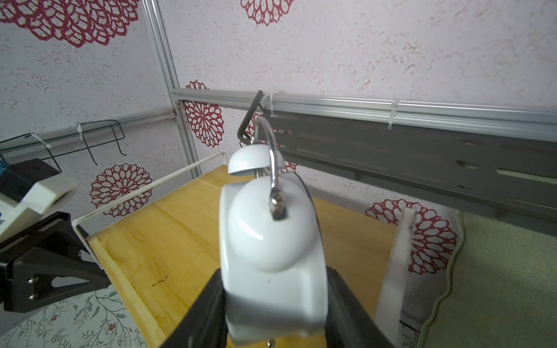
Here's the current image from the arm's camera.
Pick the farther one: pixel [144, 177] or pixel [188, 222]. -> Pixel [144, 177]
Pick the farther one: pixel [436, 313] or pixel [176, 120]. -> Pixel [176, 120]
Pick the farther one: pixel [472, 239] or pixel [351, 319]. -> Pixel [472, 239]
dist pixel [176, 120] to pixel [472, 239]? -> 83.4 centimetres
